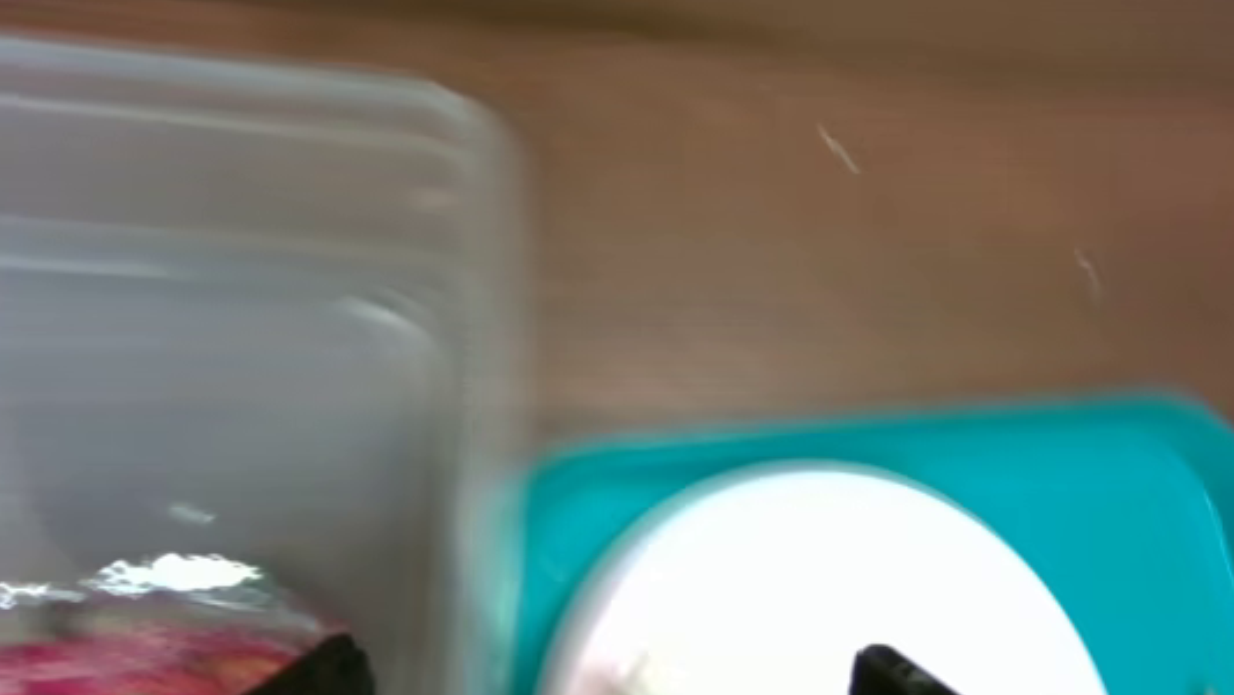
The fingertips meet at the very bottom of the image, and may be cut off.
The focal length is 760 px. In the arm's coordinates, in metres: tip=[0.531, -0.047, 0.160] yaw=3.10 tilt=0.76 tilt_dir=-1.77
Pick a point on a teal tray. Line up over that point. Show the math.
Teal tray: pixel (1117, 485)
Where the gripper would land: (537, 648)
Gap right in the image: about 0.223 m
Gap up in the image: about 0.060 m
Image right, in the arm's axes = (cos(yaw), sin(yaw)) = (cos(3.10), sin(3.10)) = (-0.999, 0.042)
Image up, in the arm's axes = (-sin(yaw), cos(yaw)) = (-0.042, -0.999)
Move = gap right * image right + gap up * image up = 0.223 * (-0.999, 0.042) + 0.060 * (-0.042, -0.999) = (-0.225, -0.051) m
Target = tip + move = (0.531, -0.047) + (-0.225, -0.051) = (0.306, -0.098) m
Distance to move = sqrt((-0.225)^2 + (-0.051)^2) = 0.231 m
Lined up already (within 0.02 m)? 0.231 >= 0.02, so no
